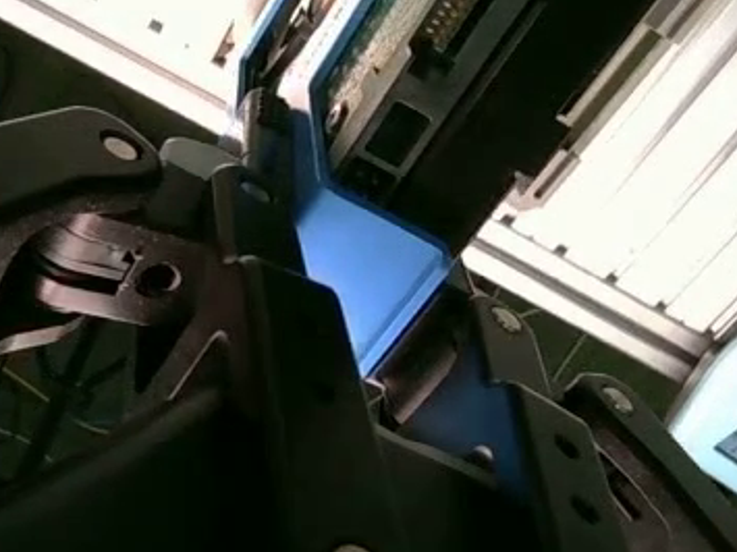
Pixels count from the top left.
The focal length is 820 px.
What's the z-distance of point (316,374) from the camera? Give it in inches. 3.4in.
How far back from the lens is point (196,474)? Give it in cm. 7.6cm.
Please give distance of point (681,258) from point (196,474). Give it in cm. 50.5cm.
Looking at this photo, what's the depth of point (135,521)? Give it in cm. 6.9cm.
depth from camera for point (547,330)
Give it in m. 1.597m.
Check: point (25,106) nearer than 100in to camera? Yep.
